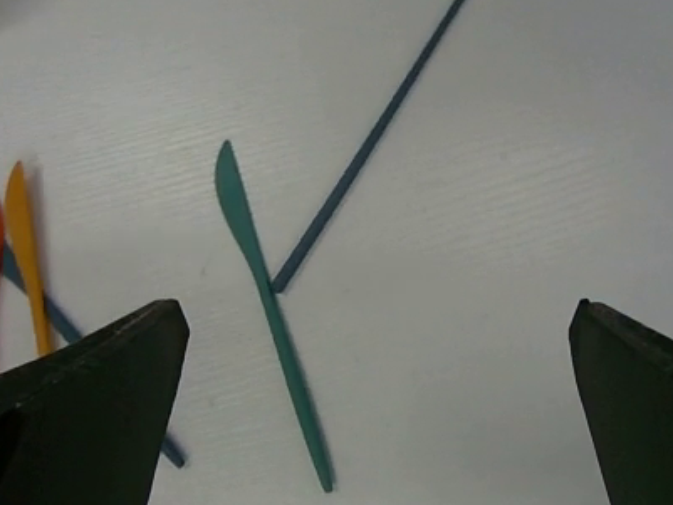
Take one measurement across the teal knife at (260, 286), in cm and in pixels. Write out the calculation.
Physical span ≈ 18.4 cm
Endpoints: (218, 152), (326, 491)
Span in pixels = √((326 - 218)² + (491 - 152)²) = 356 px
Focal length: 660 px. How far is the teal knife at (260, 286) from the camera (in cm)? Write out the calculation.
Distance from the camera = focal length · physical span / span in pixels = 660 · 18.4 / 356 = 34.1 cm
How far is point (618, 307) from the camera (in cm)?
33.6
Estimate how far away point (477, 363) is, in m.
0.338
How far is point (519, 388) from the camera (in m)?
0.336
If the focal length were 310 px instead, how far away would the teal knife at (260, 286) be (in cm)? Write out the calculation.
Distance from the camera = focal length · physical span / span in pixels = 310 · 18.4 / 356 = 16.0 cm
